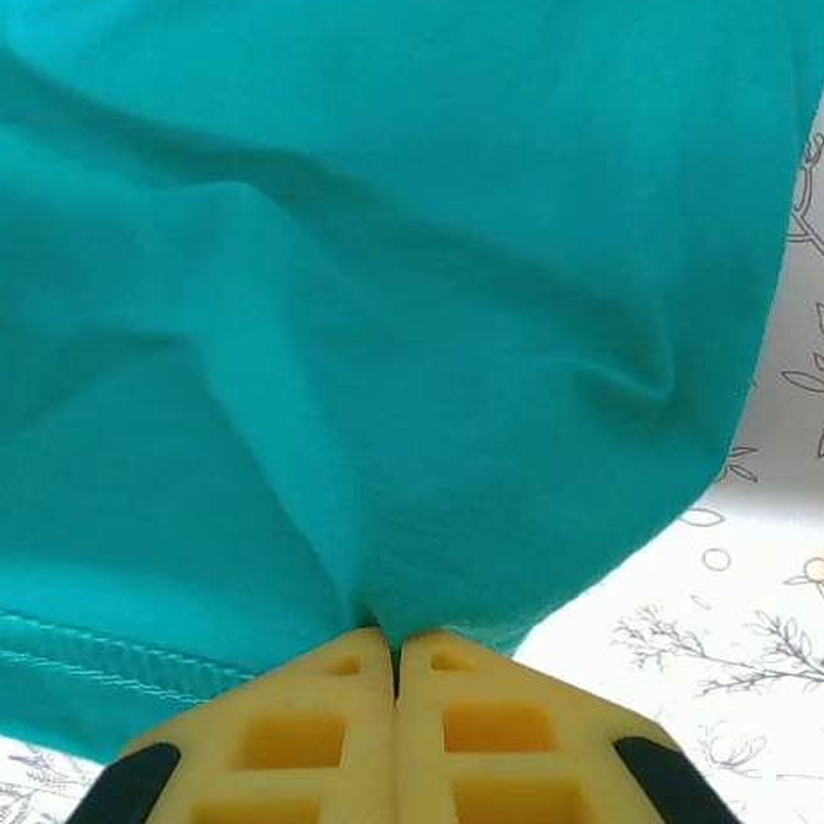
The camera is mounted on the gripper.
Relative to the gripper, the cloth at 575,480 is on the right.
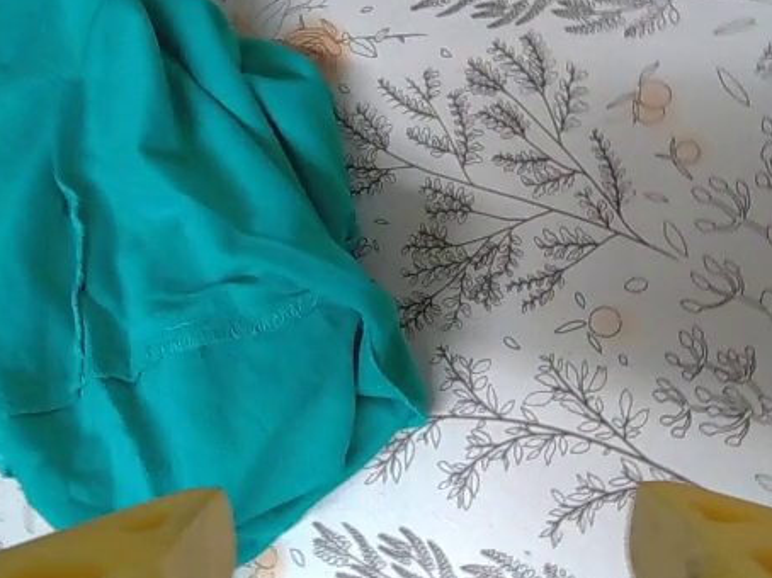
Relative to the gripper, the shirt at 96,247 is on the left.
